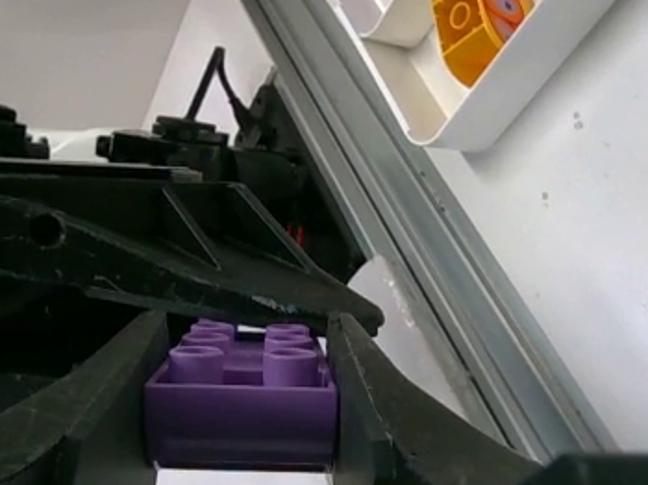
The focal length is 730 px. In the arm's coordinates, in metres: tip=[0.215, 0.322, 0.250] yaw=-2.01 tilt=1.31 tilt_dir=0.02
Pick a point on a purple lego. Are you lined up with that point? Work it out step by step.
Purple lego: pixel (236, 400)
Spot straight below the gripper: (246, 326)
Offset right in the image ≈ 0.026 m
Offset up in the image ≈ -0.014 m
Image right, in the arm's axes = (cos(yaw), sin(yaw)) = (cos(-2.01), sin(-2.01)) = (-0.425, -0.905)
Image up, in the arm's axes = (-sin(yaw), cos(yaw)) = (0.905, -0.425)
Move = offset right × image right + offset up × image up = 0.026 × (-0.425, -0.905) + (-0.014) × (0.905, -0.425) = (-0.024, -0.018) m
New position = tip + move = (0.215, 0.322) + (-0.024, -0.018) = (0.191, 0.304) m
Length of the move = √((-0.024)² + (-0.018)²) = 0.030 m
Lined up (within 0.02 m)? 0.030 ≥ 0.02, so no
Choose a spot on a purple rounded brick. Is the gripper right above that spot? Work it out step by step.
Purple rounded brick: pixel (289, 367)
Spot straight below the gripper: (246, 326)
Offset right in the image ≈ 0.024 m
Offset up in the image ≈ -0.009 m
Image right, in the arm's axes = (cos(yaw), sin(yaw)) = (cos(-2.01), sin(-2.01)) = (-0.425, -0.905)
Image up, in the arm's axes = (-sin(yaw), cos(yaw)) = (0.905, -0.425)
Move = offset right × image right + offset up × image up = 0.024 × (-0.425, -0.905) + (-0.009) × (0.905, -0.425) = (-0.018, -0.018) m
New position = tip + move = (0.215, 0.322) + (-0.018, -0.018) = (0.197, 0.304) m
Length of the move = √((-0.018)² + (-0.018)²) = 0.025 m
Lined up (within 0.02 m)? 0.025 ≥ 0.02, so no
